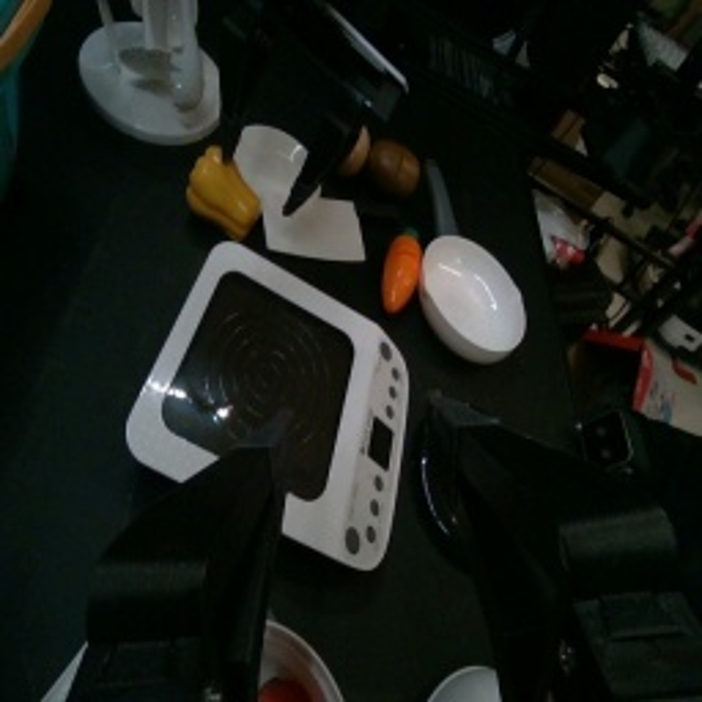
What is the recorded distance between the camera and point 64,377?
0.266m

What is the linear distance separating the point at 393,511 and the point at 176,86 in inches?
11.77

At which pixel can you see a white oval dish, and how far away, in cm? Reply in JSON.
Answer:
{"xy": [473, 300], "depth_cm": 41.7}

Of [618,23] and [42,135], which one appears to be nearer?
[42,135]

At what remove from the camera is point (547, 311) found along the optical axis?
46.3 cm

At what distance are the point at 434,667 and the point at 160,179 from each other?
34.2 centimetres

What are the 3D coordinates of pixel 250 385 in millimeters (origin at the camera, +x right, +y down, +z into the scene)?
(-65, 15, 277)

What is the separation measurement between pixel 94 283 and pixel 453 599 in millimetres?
300

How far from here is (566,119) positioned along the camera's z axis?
672 millimetres

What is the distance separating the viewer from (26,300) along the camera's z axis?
0.903 feet

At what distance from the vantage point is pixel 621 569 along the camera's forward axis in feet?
0.233

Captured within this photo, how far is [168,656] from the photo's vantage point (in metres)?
0.068

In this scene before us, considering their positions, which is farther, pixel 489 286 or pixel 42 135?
pixel 489 286

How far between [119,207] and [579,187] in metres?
1.233

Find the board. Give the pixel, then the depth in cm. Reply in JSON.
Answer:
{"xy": [278, 388], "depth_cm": 28.3}

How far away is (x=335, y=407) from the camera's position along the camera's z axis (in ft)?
0.961

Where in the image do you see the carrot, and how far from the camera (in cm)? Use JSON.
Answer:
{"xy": [404, 267], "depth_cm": 37.7}

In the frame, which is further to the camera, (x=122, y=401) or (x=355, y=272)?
(x=355, y=272)

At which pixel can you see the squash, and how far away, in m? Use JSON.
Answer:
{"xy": [223, 190], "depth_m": 0.330}

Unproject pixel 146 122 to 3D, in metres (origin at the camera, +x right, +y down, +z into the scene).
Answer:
(-0.171, -0.145, 0.356)

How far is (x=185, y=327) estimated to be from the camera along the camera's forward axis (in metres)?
0.274
